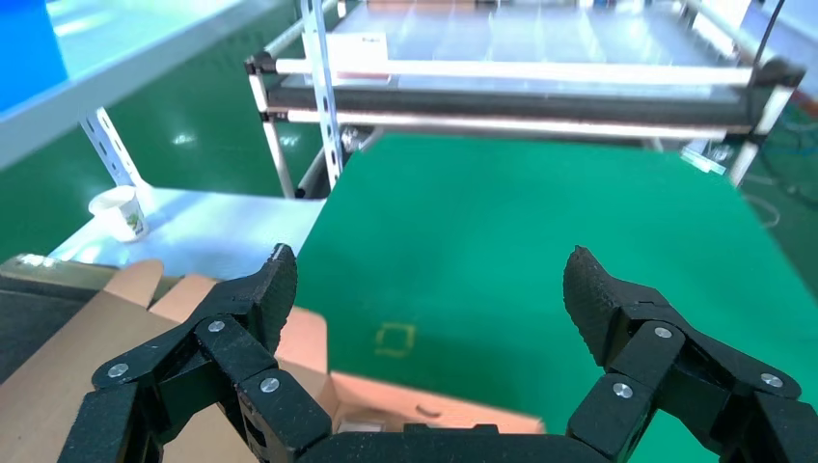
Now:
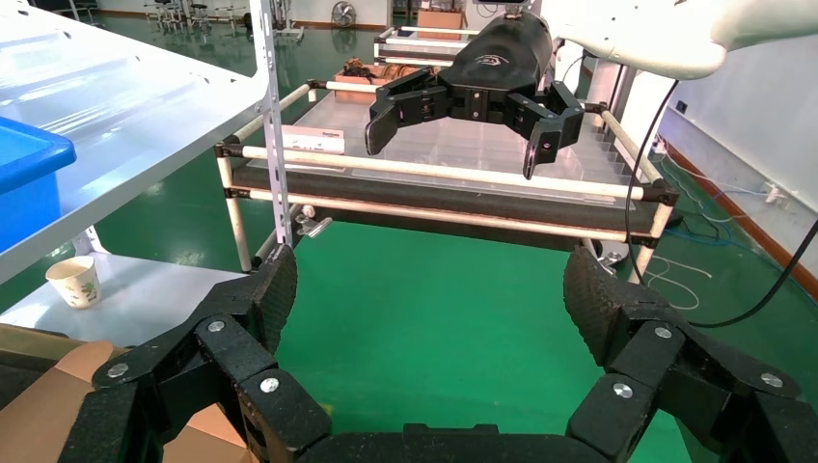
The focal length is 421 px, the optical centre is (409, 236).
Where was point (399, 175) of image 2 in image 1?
[451, 81]
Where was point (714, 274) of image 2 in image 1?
[794, 188]
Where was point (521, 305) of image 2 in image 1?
[619, 209]
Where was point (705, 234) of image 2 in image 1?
[784, 143]
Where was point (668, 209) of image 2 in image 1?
[788, 93]
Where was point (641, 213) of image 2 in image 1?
[746, 104]
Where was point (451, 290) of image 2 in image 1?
[534, 197]
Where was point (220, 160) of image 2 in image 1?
[252, 79]
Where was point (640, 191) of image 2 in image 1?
[747, 75]
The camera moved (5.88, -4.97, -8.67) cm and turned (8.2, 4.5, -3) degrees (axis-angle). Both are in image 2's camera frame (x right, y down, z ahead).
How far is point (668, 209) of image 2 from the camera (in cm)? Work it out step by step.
In image 1: (788, 93)
Lens distortion: small
Without the rotation = (788, 93) rotated by (-8.2, -4.5, 3) degrees = (726, 181)
Parallax in x = 726 − 668 = 58 px
Pixels from centre = 726 − 409 = 317 px
Depth = (focal length × move right − pixels from centre × move ahead) / parallax = (421 × 5.88 − 317 × (-8.67)) / 58 = (2475.48 − (-2748.39)) / 58 = 5223.87 / 58 = 90.1 cm
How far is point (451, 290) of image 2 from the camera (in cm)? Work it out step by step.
In image 1: (534, 197)
Lens distortion: small
Without the rotation = (534, 197) rotated by (-8.2, -4.5, 3) degrees = (499, 263)
Parallax in x = 499 − 451 = 48 px
Pixels from centre = 499 − 409 = 90 px
Depth = (focal length × move right − pixels from centre × move ahead) / parallax = (421 × 5.88 − 90 × (-8.67)) / 48 = (2475.48 − (-780.3)) / 48 = 3255.78 / 48 = 67.8 cm
